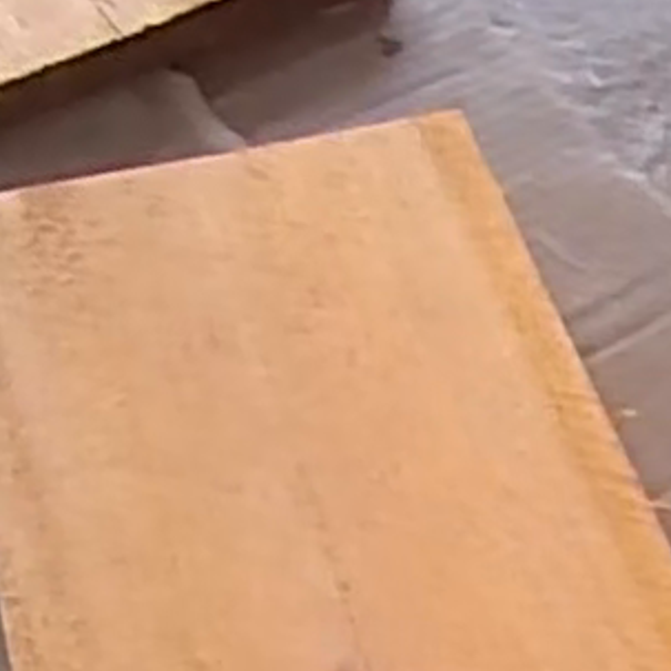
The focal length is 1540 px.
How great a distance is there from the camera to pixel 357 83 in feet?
1.478

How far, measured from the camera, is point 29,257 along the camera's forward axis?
1.230 feet

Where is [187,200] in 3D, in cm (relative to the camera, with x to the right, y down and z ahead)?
(-3.8, -3.4, 39.0)

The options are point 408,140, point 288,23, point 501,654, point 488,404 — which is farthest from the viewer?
point 288,23

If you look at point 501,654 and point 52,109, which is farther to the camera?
point 52,109

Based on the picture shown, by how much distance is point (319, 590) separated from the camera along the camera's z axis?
1.086 ft

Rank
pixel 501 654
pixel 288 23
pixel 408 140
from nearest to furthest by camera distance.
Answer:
pixel 501 654 → pixel 408 140 → pixel 288 23

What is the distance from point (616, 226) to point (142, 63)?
14.1 cm

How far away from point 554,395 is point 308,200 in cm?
8.1

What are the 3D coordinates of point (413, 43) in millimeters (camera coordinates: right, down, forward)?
(23, -88, 462)

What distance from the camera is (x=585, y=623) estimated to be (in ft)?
1.087

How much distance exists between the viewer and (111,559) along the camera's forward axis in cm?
32.9

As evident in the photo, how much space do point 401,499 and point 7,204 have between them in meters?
0.125

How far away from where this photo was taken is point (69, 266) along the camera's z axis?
375 mm

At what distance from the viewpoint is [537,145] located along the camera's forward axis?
441 millimetres

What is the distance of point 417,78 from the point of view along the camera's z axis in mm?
455

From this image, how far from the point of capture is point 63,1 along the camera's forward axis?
0.434 meters

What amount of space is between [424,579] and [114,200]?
125mm

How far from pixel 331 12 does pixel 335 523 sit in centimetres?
18.9

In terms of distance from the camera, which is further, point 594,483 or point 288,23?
point 288,23

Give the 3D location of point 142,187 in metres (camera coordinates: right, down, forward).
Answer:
(-0.049, -0.038, 0.391)

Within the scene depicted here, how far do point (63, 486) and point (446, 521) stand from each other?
0.279 feet

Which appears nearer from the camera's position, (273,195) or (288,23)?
(273,195)
